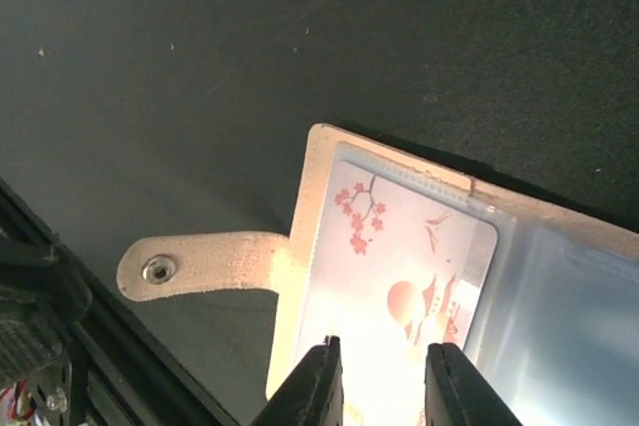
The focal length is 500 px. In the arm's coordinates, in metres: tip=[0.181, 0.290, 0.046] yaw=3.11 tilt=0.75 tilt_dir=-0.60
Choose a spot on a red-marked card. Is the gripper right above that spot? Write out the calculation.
Red-marked card: pixel (401, 260)
Spot straight below the gripper: (465, 325)
Error right in the picture ≈ -0.019 m
Error up in the picture ≈ 0.013 m
Picture right, in the arm's axes = (cos(yaw), sin(yaw)) = (cos(3.11), sin(3.11)) = (-1.000, 0.032)
Picture up, in the arm's axes = (-sin(yaw), cos(yaw)) = (-0.032, -1.000)
Move = error right × picture right + error up × picture up = -0.019 × (-1.000, 0.032) + 0.013 × (-0.032, -1.000) = (0.019, -0.014) m
Target = tip + move = (0.181, 0.290) + (0.019, -0.014) = (0.200, 0.276) m
Length of the move = √(0.019² + (-0.014)²) = 0.024 m
Lined up (within 0.02 m)? 0.024 ≥ 0.02, so no
